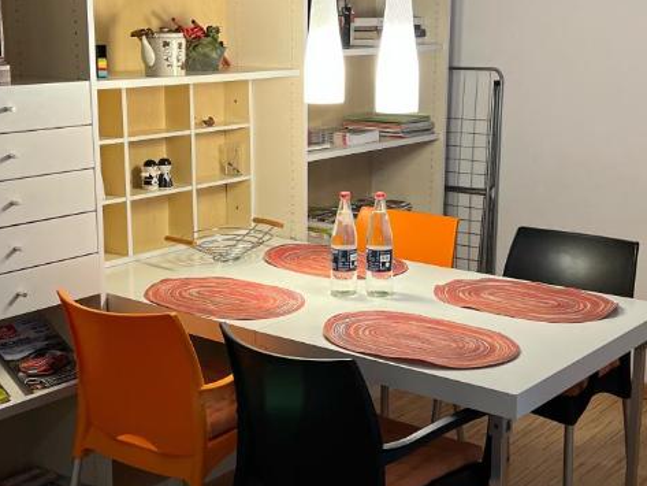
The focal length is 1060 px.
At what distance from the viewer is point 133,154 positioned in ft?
11.8

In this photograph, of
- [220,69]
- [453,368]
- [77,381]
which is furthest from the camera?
[220,69]

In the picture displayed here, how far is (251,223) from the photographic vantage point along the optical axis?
3918mm

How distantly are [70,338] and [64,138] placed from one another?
0.64m

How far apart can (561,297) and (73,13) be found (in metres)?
1.60

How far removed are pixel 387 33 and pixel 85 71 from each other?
0.88 metres

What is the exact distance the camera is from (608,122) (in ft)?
14.4

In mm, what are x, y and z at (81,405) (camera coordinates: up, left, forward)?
(-435, 648, 2825)

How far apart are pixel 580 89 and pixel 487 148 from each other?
1.64 ft

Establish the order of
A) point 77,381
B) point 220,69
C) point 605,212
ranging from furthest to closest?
point 605,212 > point 220,69 > point 77,381

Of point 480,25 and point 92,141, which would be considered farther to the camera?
point 480,25

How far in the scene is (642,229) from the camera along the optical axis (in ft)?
14.3

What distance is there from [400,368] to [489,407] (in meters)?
0.24

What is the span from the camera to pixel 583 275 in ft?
10.8

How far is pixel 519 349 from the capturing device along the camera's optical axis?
2556 millimetres

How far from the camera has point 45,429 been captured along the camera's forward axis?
11.0 ft

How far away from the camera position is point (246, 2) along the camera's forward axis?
12.6 ft

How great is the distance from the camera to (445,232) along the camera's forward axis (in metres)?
3.59

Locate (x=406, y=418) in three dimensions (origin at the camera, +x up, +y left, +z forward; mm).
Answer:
(-667, -318, 4056)

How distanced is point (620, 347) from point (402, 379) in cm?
62

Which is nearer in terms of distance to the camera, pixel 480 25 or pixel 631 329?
pixel 631 329

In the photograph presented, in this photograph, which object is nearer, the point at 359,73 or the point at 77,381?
the point at 77,381

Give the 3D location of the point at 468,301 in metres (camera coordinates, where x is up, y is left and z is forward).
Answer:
(-0.16, -0.40, 2.97)
